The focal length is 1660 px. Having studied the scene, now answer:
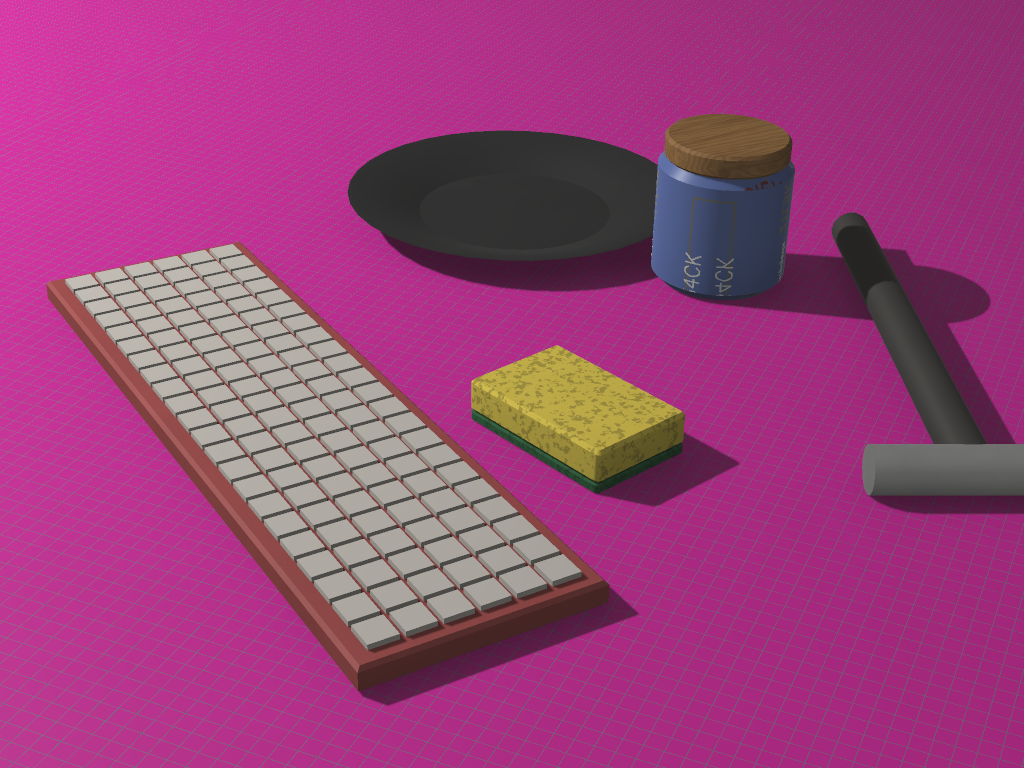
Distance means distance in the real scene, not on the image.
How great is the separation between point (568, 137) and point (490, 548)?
54.0cm

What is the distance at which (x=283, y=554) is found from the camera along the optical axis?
0.78 metres

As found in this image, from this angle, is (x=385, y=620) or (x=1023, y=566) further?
(x=1023, y=566)

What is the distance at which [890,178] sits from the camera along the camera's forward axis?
124.9 cm

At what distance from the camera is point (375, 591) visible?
2.477 ft

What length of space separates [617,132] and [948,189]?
0.26 m

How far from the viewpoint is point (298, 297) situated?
1.02 meters

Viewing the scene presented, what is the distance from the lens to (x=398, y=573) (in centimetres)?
77.2

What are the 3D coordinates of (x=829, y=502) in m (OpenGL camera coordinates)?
(0.164, -0.061, -0.859)

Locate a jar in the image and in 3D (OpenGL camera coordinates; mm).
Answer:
[722,206], at (130, 109, -1025)

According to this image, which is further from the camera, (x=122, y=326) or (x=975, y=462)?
(x=122, y=326)

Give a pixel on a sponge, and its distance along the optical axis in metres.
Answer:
(577,418), 0.877 metres

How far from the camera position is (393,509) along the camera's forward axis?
0.81 m

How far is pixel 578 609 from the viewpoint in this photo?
30.24 inches

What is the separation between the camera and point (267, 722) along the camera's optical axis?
2.301ft

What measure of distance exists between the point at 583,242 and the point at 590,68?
0.38m

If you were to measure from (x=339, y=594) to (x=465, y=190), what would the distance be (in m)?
0.51

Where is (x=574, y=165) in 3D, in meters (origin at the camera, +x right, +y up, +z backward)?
(0.046, 0.162, -1.231)

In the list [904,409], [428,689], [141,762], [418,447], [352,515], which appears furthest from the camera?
[904,409]
